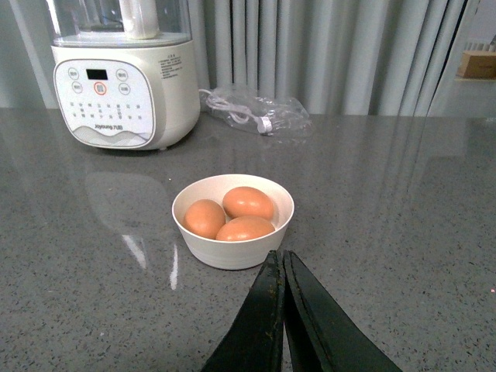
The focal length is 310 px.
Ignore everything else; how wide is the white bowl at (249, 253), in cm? About 10.9 centimetres
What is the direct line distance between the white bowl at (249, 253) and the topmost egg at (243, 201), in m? About 0.073 metres
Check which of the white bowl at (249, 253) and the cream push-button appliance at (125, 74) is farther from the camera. The cream push-button appliance
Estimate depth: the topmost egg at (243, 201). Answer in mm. About 327 millimetres
